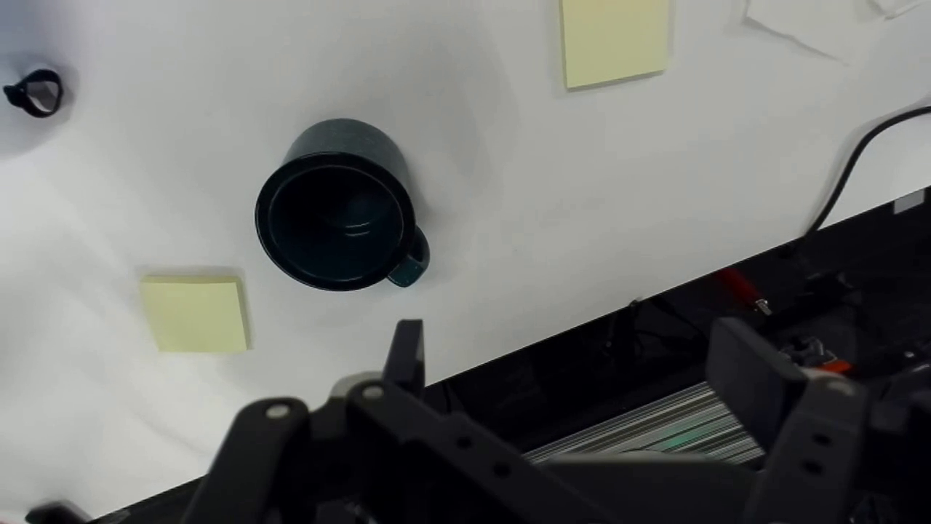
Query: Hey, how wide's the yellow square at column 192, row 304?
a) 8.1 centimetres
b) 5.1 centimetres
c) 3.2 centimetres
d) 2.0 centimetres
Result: a
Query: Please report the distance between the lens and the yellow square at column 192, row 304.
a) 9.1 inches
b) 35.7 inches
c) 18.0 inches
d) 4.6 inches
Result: c
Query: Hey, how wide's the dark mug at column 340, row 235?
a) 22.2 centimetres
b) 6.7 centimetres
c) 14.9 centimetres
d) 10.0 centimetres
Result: d
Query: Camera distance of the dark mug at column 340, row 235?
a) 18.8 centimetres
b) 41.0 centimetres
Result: b
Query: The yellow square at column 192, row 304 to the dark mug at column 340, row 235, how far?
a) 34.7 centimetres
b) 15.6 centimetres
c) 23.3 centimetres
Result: b
